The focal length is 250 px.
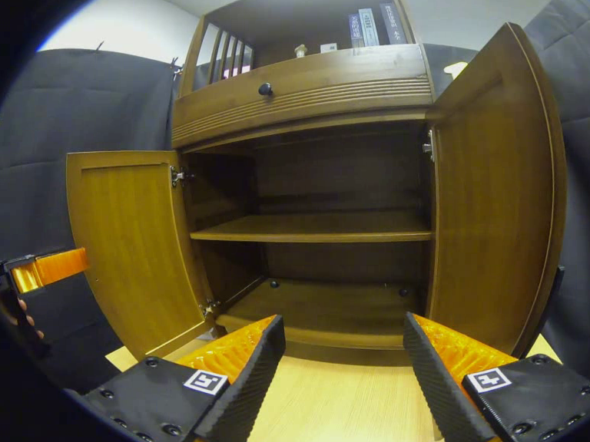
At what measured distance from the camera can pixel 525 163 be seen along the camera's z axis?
3.54 inches

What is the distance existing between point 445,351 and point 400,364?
20.19 inches

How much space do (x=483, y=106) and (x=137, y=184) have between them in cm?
55.4

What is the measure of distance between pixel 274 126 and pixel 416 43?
30.6cm

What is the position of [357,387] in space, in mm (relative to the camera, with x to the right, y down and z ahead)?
(111, 413, 409)

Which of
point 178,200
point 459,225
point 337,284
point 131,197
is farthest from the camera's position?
point 337,284

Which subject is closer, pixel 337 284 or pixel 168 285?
pixel 168 285

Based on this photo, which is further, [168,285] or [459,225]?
[168,285]

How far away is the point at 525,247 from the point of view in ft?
0.32

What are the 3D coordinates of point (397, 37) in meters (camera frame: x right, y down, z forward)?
(0.198, -0.465, 0.366)

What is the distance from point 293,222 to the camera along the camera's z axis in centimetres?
56.0

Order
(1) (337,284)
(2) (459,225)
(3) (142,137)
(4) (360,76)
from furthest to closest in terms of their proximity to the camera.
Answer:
(3) (142,137), (1) (337,284), (4) (360,76), (2) (459,225)

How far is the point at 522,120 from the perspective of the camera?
82 millimetres

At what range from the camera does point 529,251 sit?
92 millimetres

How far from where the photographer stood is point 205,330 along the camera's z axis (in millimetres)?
574

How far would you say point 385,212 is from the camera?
565 millimetres

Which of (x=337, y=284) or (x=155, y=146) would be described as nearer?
(x=337, y=284)

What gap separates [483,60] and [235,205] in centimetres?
70.7

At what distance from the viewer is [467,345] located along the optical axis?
8.1 centimetres

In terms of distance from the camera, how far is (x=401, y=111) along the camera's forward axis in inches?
12.46

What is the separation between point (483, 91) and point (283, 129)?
331 mm

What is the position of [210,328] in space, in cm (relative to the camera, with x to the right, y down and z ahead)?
(-24.2, 32.7, 59.1)

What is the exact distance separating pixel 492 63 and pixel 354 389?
2.038ft
